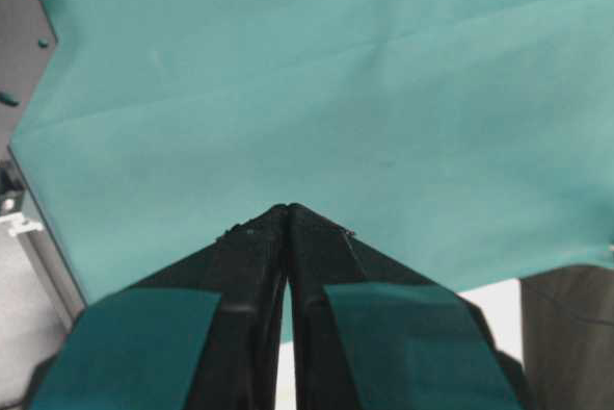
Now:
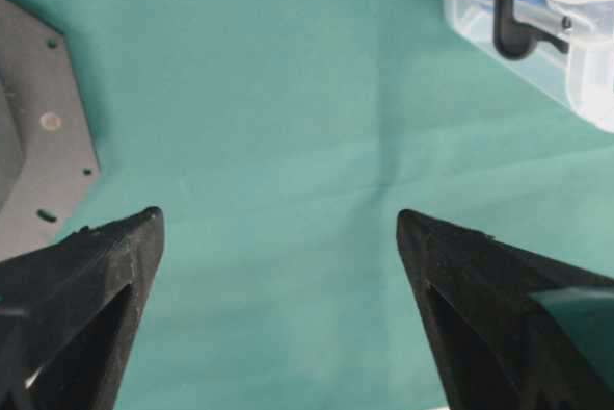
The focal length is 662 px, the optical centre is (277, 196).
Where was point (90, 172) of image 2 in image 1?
[47, 44]
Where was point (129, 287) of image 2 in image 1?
on the gripper
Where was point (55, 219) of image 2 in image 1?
[18, 103]
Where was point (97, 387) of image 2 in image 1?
on the gripper
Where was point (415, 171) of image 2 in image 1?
[414, 21]
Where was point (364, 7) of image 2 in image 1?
out of view
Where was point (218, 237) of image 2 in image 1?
[202, 115]
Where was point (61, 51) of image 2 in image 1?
out of view
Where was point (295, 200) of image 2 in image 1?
[283, 65]
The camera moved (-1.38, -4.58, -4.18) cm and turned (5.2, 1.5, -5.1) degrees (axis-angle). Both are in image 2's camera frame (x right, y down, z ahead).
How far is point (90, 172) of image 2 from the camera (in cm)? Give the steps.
Match in image 1: (47, 44)
Lens distortion: small
With the camera's turn undone = (47, 44) rotated by (-5.2, -1.5, 5.1) degrees = (43, 85)
Disparity in y = 85 - 172 = -87 px
Pixels from centre = 85 - 196 = -111 px
Depth = (focal length · move down - pixels from centre · move ahead) / disparity = (662 · (-4.58) - (-111) · (-4.18)) / (-87) = (-3031.96 - 463.98) / (-87) = -3495.94 / (-87) = 40.2 cm
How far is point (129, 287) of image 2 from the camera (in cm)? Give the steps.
Match in image 1: it moves with the camera, so can't triangulate
Estimated depth ≈ 14.3 cm
